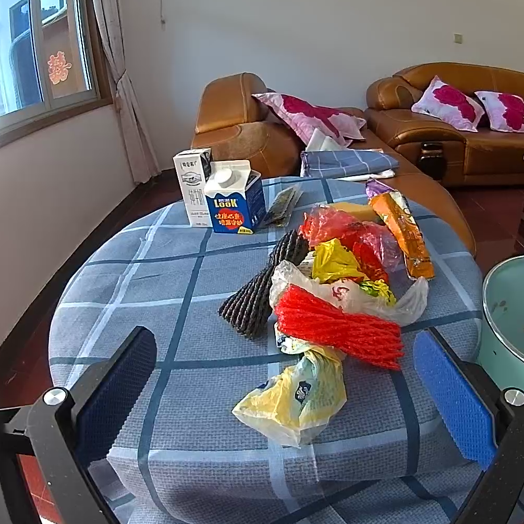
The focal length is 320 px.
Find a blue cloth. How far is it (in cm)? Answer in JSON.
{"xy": [345, 162], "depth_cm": 129.6}
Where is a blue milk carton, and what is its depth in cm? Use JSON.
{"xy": [235, 197], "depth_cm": 48.4}
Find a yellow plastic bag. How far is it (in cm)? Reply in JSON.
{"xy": [290, 409], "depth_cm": 18.4}
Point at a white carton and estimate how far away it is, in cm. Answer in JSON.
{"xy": [192, 165], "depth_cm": 49.1}
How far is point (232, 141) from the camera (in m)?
1.272
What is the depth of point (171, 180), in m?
2.617
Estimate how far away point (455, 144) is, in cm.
172.2
